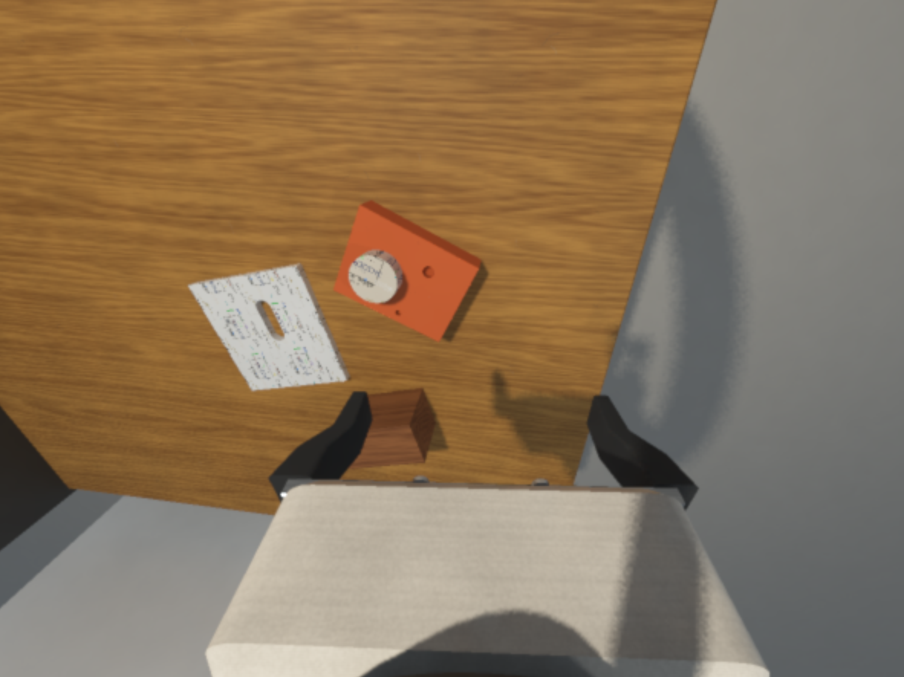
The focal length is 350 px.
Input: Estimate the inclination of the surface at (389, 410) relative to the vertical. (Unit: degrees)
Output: 0°
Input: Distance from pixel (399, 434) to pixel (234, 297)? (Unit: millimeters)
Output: 208 mm
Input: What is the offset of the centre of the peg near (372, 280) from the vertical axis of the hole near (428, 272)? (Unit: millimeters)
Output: 41 mm
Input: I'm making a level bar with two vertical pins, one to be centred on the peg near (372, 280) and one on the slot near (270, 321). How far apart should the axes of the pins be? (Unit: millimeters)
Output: 138 mm
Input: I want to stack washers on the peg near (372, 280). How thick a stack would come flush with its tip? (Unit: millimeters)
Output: 17 mm
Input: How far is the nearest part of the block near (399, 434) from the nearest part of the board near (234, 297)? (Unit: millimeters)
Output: 27 mm
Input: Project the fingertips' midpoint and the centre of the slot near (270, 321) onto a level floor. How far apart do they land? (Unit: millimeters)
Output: 227 mm
